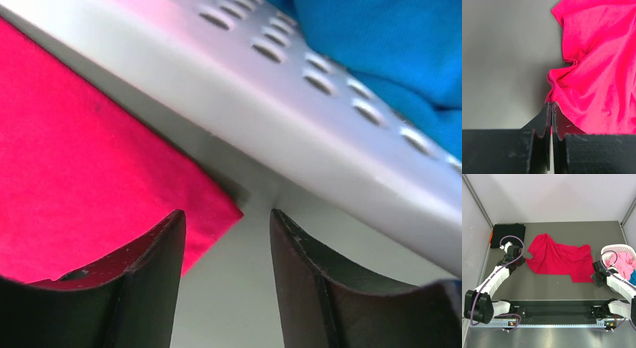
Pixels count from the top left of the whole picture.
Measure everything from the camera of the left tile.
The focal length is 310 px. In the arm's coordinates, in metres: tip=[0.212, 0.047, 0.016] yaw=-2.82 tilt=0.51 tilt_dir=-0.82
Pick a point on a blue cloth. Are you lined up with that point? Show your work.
Blue cloth: pixel (392, 37)
Going straight down, the gripper lands at: (230, 209)
Error right in the picture ~ 0.048 m
Error up in the picture ~ 0.079 m
Picture right, in the arm's axes = (cos(yaw), sin(yaw)) = (cos(-2.82), sin(-2.82)) = (-0.949, -0.316)
Picture up, in the arm's axes = (-sin(yaw), cos(yaw)) = (0.316, -0.949)
Move = error right * picture right + error up * picture up = 0.048 * (-0.949, -0.316) + 0.079 * (0.316, -0.949) = (-0.021, -0.090) m
New position = tip + move = (0.212, 0.047) + (-0.021, -0.090) = (0.191, -0.043) m
Length of the move = sqrt((-0.021)**2 + (-0.090)**2) = 0.092 m
Lined up (within 0.02 m)? 0.092 >= 0.02, so no
